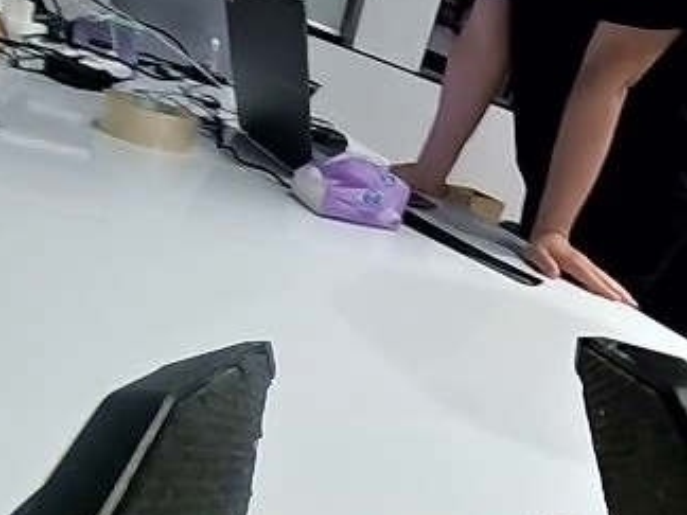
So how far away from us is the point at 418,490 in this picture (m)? Around 0.312 m
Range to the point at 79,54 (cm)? Around 125.9 cm
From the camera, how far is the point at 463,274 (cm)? Around 75.0 cm
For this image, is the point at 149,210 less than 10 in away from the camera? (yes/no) No
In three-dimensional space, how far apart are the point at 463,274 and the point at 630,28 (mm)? Around 456 mm
